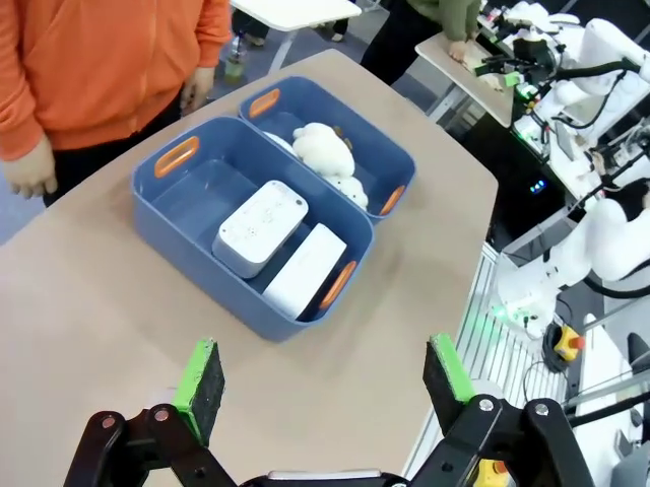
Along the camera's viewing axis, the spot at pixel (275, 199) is 20 inches out.
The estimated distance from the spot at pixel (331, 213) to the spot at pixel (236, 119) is 8 inches.
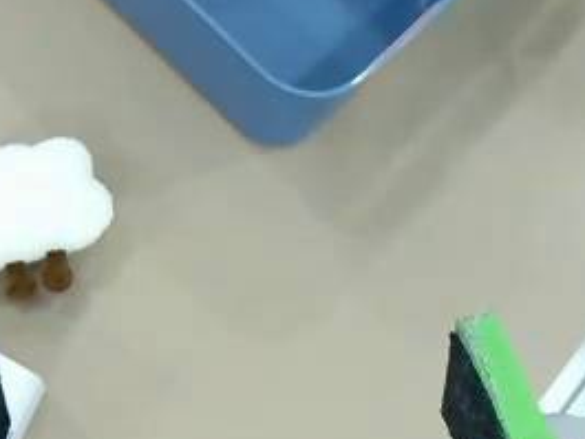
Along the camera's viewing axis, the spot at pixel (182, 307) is 19 inches out.
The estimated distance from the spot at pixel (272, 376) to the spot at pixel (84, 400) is 4 inches.
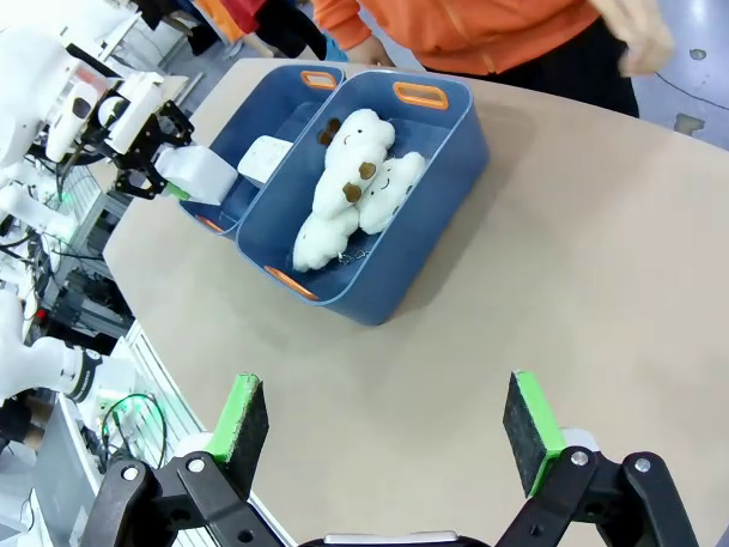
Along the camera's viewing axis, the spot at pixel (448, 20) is 20 inches out.
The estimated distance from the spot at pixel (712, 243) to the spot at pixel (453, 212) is 11 inches.
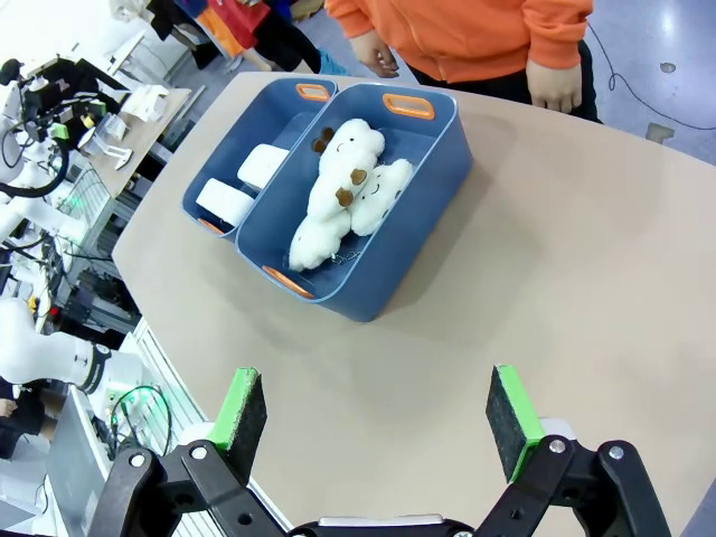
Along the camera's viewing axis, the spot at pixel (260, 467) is 18 inches out.
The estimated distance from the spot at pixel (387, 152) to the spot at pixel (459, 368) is 12 inches.
